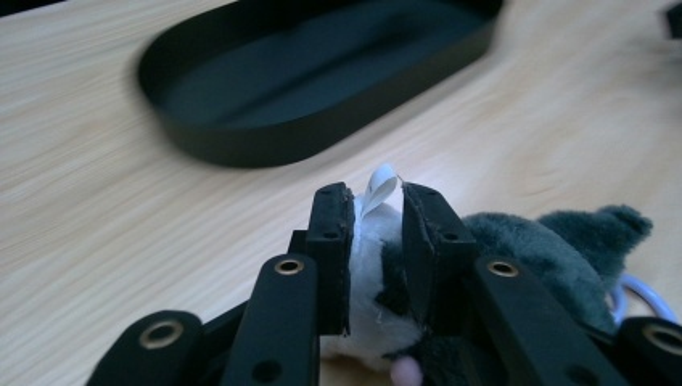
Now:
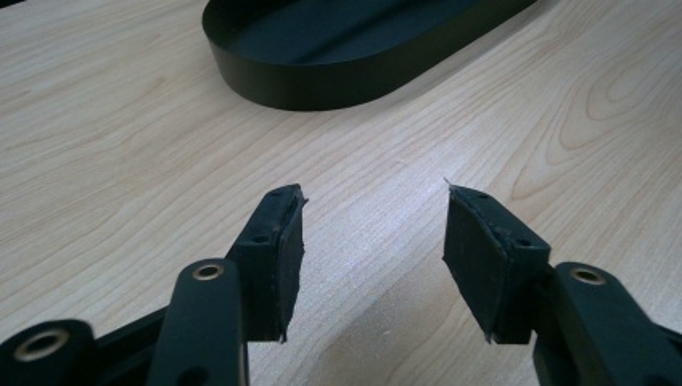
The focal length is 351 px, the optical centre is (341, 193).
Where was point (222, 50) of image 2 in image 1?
[147, 103]
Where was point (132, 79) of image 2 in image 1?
[64, 120]
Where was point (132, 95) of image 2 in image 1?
[59, 139]
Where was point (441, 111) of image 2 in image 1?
[369, 176]
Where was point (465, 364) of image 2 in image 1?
out of view
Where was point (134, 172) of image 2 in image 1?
[40, 231]
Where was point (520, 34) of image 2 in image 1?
[463, 92]
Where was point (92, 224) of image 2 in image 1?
out of view
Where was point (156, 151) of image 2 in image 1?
[70, 207]
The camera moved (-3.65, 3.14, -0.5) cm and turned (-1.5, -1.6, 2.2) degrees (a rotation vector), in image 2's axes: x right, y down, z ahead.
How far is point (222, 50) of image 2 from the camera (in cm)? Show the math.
Same point in image 1: (147, 103)
Lens distortion: small
Without the rotation = (147, 103) rotated by (1.5, 1.6, -2.2) degrees = (155, 102)
Parallax in x = 155 - 222 = -67 px
Pixels from centre = 155 - 341 = -186 px
Depth = (focal length · move right - pixels from centre · move ahead) / parallax = (351 · (-3.65) - (-186) · (-0.5)) / (-67) = (-1281.15 - 93) / (-67) = -1374.15 / (-67) = 20.5 cm
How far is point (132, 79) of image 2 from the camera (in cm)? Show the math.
Same point in image 1: (64, 120)
Lens distortion: small
Without the rotation = (64, 120) rotated by (1.5, 1.6, -2.2) degrees = (75, 122)
Parallax in x = 75 - 132 = -57 px
Pixels from centre = 75 - 341 = -266 px
Depth = (focal length · move right - pixels from centre · move ahead) / parallax = (351 · (-3.65) - (-266) · (-0.5)) / (-57) = (-1281.15 - 133) / (-57) = -1414.15 / (-57) = 24.8 cm
